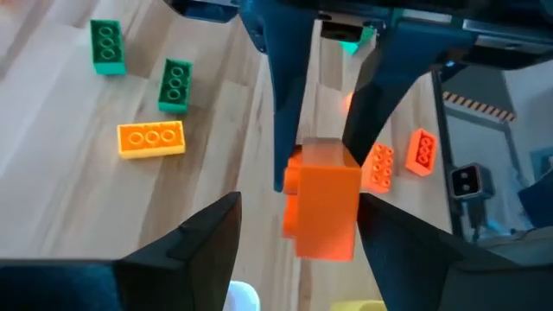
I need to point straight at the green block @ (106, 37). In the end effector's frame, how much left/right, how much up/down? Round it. The alignment correction needed for the green block @ (106, 37) in the gripper's own frame is 21 cm to the left and 8 cm up.
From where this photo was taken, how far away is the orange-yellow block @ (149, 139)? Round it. The depth of the orange-yellow block @ (149, 139) is 30 cm.
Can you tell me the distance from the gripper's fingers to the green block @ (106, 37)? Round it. The gap from the gripper tips to the green block @ (106, 37) is around 35 cm.
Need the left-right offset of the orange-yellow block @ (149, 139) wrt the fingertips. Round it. The lateral move that lines the hand up with the orange-yellow block @ (149, 139) is 15 cm to the left.
